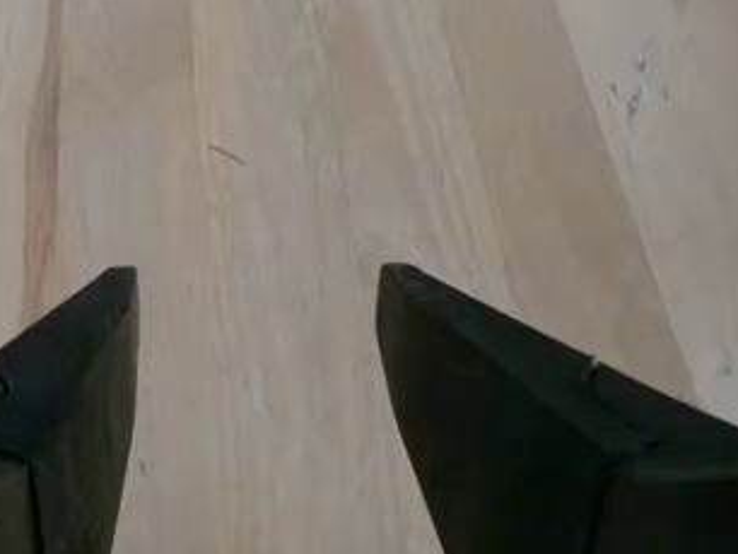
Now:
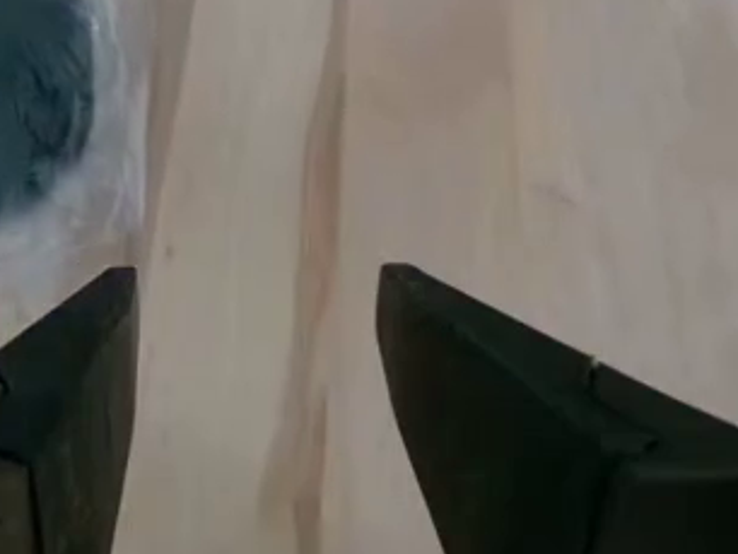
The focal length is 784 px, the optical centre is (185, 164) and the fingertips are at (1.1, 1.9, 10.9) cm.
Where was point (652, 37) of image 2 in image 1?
[302, 26]
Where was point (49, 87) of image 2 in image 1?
out of view
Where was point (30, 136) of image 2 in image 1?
out of view
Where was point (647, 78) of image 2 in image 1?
[297, 59]
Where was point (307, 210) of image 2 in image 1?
[31, 191]
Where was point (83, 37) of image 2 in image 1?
out of view
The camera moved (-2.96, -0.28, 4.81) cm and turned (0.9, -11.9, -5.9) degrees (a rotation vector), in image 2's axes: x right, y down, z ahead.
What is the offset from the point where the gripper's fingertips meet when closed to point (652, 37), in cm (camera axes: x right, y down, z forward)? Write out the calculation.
In image 1: (302, 26)
Lens distortion: small
Corrected for the turn = (302, 26) rotated by (-0.9, 11.9, 5.9) degrees = (490, 53)
Shift in x = 490 − 652 = -162 px
Pixels from centre = 490 − 185 = 305 px
Depth = (focal length × move right − pixels from centre × move ahead) ÷ shift = (784 × (-2.96) − 305 × 4.81) ÷ (-162) = (-2320.64 − 1467.05) ÷ (-162) = -3787.69 ÷ (-162) = 23.4 cm
Right of the camera ≈ 14.1 cm
Down from the camera ≈ -3.8 cm
Offset = (right, down, depth) − fingertips = (14.1, -3.8, 23.4) − (1.1, 1.9, 10.9) = (13.0, -5.7, 12.5) cm
Would closing now pinch that exact spot? no
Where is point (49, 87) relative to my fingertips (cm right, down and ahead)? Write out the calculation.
In image 1: out of view, so can't triangulate
Estimated depth ≈ 22.2 cm
Right of the camera = (x − centre x) × depth ÷ focal length = (49 − 185) × 22.2 ÷ 784 = -3.9 cm
Down from the camera = (y − centre y) × depth ÷ focal length = (87 − 164) × 22.2 ÷ 784 = -2.2 cm
Offset = (right, down, depth) − fingertips = (-3.9, -2.2, 22.2) − (1.1, 1.9, 10.9) = (-5.0, -4.1, 11.3) cm
Would closing now pinch that exact spot? no
